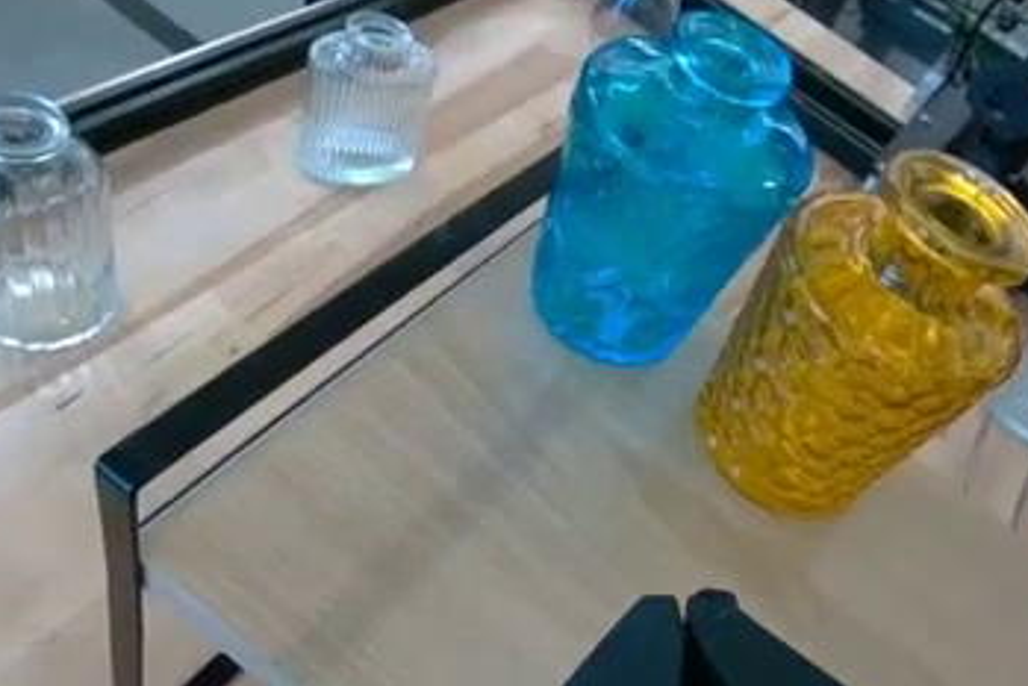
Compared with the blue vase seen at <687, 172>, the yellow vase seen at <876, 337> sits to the right in the photo.
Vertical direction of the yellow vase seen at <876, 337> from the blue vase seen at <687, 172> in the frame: down
